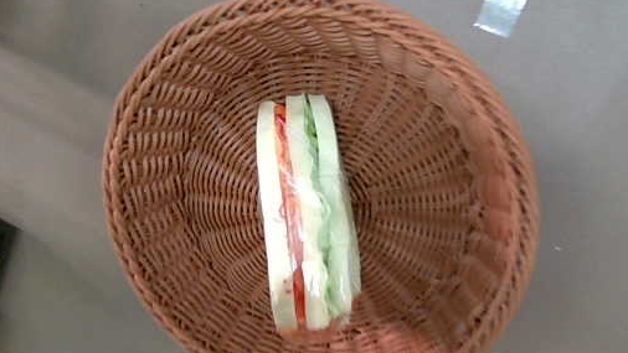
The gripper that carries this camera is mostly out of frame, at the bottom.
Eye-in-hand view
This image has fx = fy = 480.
* **the sandwich at pixel (305, 212) position wrt fingertips:** 28 millimeters to the left; 18 millimeters up; 125 millimeters forward.
